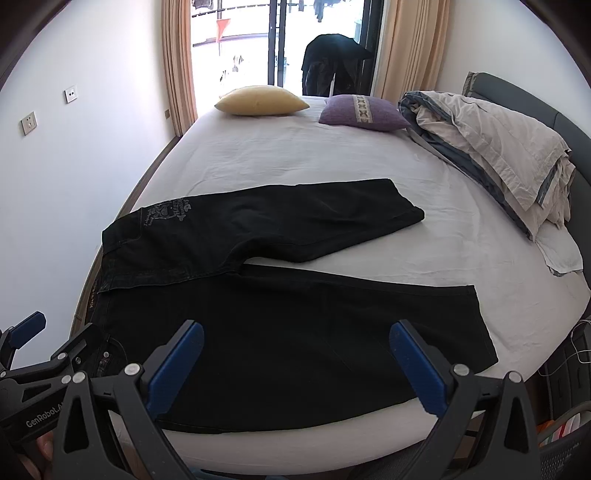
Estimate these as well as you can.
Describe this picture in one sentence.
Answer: Two dark grippers with blue pads reach over a white-sheeted bed where black pants are spread out, with two pillows and a bunched-up blanket further back.
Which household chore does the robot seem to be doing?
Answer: Folding clothes
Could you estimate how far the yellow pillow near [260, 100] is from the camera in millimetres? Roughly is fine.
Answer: 857 mm
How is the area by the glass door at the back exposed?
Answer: It is very bright and partly washed out by daylight.
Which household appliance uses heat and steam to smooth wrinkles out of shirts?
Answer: A steam iron
